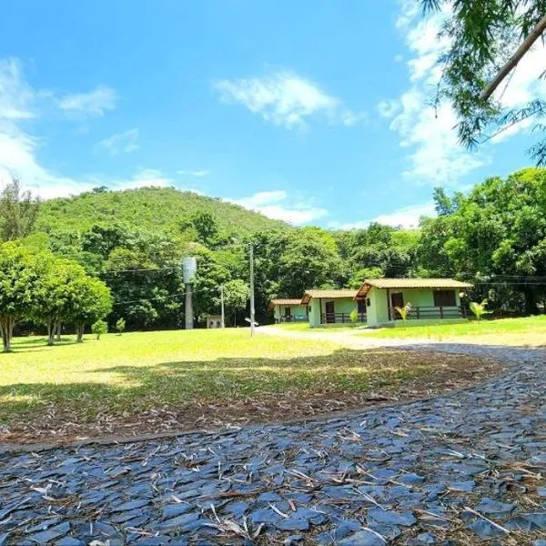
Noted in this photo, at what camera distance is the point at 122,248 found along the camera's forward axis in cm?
4397

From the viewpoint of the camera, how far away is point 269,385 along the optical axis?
6480 mm

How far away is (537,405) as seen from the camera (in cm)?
455

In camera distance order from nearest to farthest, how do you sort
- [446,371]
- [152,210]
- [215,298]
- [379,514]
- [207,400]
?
[379,514] < [207,400] < [446,371] < [215,298] < [152,210]

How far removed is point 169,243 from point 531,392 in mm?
43959

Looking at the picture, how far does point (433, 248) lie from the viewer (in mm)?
37562

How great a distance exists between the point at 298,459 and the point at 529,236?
29.5m

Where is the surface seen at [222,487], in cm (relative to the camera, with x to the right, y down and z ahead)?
(-30, 128, 274)

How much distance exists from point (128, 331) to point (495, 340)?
34578 mm

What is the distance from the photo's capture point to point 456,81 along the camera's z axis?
14.8 feet

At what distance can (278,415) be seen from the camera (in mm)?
4664

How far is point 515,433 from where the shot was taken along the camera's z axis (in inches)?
142

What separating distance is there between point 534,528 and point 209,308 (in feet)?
143

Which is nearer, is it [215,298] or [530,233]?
[530,233]

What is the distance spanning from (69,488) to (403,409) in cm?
314

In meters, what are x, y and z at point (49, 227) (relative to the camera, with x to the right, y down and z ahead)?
(-23.82, -4.90, 49.00)

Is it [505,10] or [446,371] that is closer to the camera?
[505,10]

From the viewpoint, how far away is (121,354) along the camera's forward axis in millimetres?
13891

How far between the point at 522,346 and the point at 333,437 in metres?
9.55

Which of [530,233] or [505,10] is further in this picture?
[530,233]

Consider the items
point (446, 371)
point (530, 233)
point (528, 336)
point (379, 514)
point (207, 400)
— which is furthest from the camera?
point (530, 233)

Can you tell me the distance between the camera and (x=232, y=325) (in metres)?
46.1

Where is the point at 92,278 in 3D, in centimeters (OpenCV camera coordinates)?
(-943, 31, 2400)
